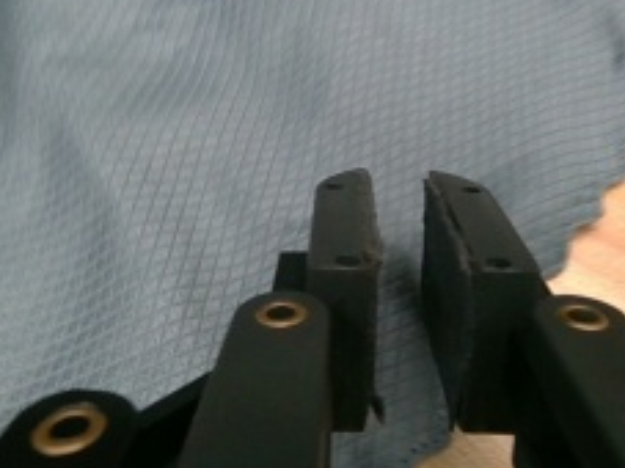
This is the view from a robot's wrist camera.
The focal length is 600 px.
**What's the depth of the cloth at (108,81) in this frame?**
Approximately 0.143 m.

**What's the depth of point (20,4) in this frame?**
Approximately 0.152 m.

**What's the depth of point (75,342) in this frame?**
Approximately 0.117 m.

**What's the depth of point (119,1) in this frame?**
Approximately 0.154 m.

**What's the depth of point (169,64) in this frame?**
Approximately 0.144 m.

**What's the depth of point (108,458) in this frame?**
Approximately 0.057 m.

